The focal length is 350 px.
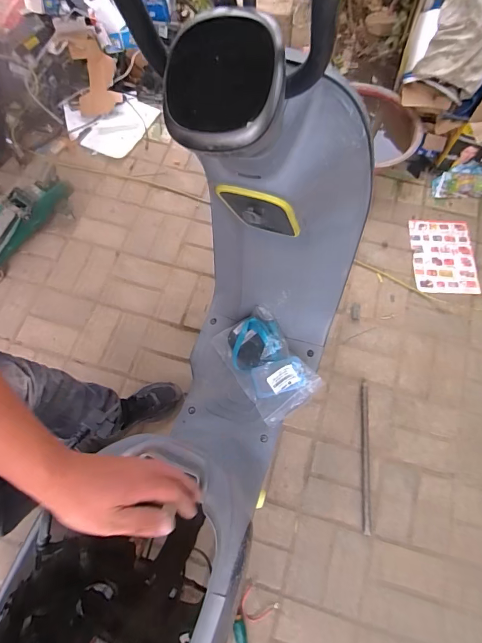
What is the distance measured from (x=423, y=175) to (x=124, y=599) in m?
1.510

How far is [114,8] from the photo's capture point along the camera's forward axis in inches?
51.56

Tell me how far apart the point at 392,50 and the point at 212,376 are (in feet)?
4.984

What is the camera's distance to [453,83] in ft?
3.786

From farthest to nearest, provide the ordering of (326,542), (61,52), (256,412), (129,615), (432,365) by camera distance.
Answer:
(61,52) → (432,365) → (326,542) → (256,412) → (129,615)

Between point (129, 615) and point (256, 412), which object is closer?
point (129, 615)

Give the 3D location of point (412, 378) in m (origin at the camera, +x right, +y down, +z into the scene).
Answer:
(0.517, 0.171, 1.072)

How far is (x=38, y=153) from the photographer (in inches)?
52.81

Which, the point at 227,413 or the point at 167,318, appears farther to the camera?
the point at 167,318

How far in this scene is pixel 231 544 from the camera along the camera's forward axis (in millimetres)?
419

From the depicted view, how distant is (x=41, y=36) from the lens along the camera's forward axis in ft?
4.500

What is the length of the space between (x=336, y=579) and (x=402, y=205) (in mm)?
1177

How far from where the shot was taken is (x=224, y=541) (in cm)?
41.4

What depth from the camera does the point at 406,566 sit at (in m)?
0.904

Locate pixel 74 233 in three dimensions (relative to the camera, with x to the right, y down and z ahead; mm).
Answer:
(-579, -306, 1236)

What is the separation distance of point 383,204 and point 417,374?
2.004 feet

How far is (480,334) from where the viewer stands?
1105 millimetres

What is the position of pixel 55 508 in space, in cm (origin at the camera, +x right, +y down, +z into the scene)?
(-15.9, 16.0, 30.4)

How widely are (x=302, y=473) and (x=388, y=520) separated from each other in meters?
0.249

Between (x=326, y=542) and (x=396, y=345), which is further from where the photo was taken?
(x=396, y=345)

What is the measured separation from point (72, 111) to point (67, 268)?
2.185 ft

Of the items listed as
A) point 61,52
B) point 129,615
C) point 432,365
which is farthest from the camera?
point 61,52

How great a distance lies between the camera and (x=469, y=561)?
2.840ft
